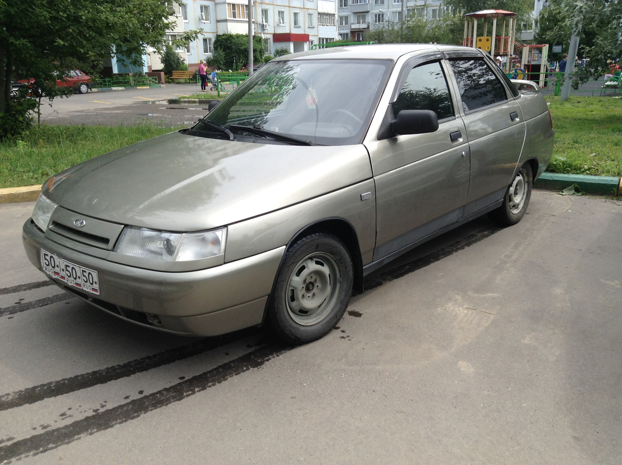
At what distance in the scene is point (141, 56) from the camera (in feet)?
37.6

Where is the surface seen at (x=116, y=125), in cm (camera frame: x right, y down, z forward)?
(-495, -274, 1434)

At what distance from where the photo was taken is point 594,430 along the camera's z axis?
8.84 feet

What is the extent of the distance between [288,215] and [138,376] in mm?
1218

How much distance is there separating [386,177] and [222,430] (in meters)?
1.90

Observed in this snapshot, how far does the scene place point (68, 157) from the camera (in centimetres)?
812

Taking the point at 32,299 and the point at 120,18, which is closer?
the point at 32,299

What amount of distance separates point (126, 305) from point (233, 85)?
3356cm

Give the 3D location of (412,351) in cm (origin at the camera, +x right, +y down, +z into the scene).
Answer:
(61, 71, 339)

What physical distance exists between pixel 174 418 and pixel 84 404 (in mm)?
493

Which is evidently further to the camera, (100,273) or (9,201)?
(9,201)

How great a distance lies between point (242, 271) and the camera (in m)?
2.88

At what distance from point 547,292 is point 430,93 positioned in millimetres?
1742

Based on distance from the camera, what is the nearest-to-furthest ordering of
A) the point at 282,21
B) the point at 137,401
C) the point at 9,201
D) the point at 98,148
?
the point at 137,401 → the point at 9,201 → the point at 98,148 → the point at 282,21

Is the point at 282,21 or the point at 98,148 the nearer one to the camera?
the point at 98,148

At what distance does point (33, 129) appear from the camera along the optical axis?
11.0 metres

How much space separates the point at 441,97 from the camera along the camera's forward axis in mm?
4391

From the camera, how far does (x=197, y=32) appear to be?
1207 cm

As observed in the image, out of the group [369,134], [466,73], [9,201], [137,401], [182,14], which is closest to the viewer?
[137,401]

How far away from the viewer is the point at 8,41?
941cm

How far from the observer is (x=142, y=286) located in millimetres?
2791

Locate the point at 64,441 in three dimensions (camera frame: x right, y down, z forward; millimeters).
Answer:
(-1135, 962, 2590)

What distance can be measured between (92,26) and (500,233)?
7.65 m
